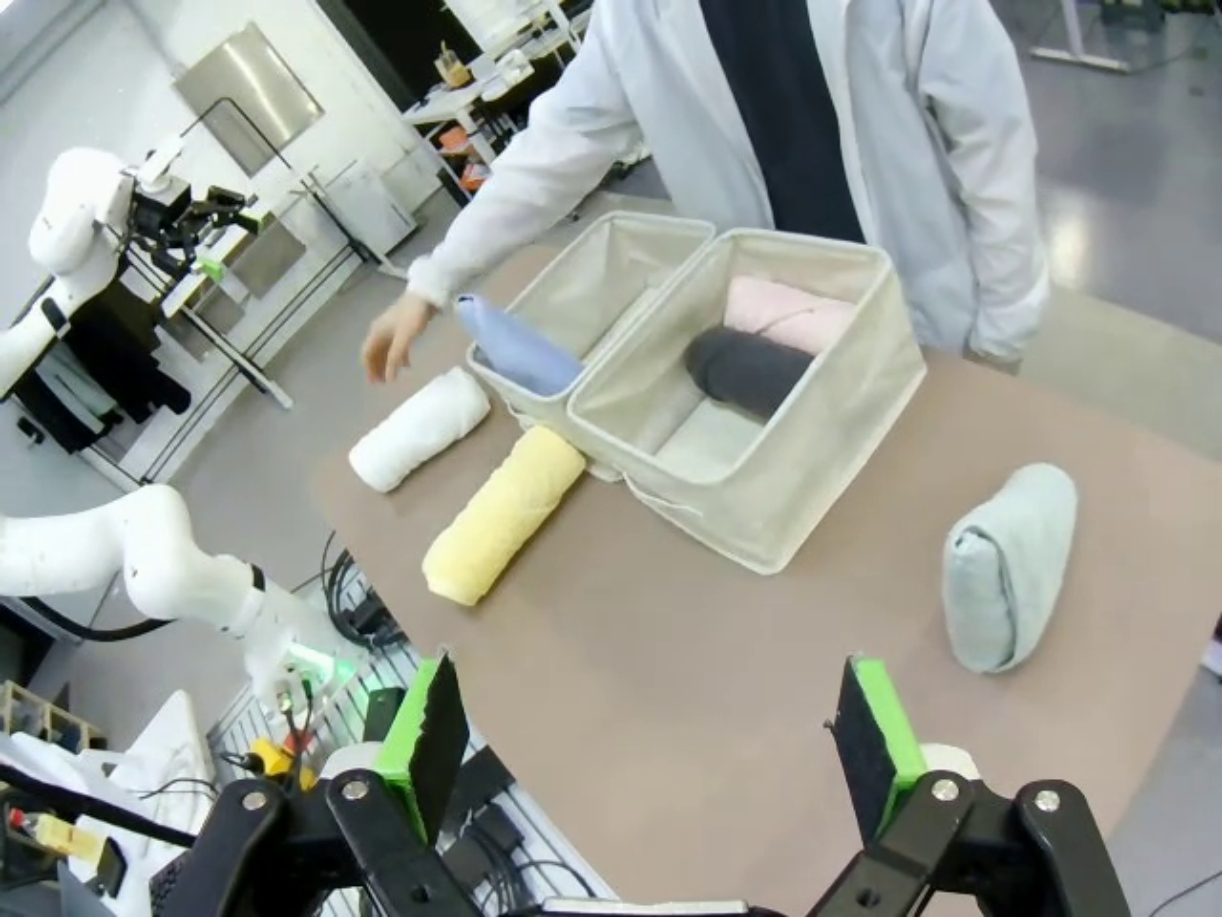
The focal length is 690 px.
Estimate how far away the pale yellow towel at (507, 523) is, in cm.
75.8
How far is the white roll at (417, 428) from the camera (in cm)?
97.3
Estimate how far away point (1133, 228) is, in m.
1.613
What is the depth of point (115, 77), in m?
2.761
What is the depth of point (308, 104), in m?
3.530
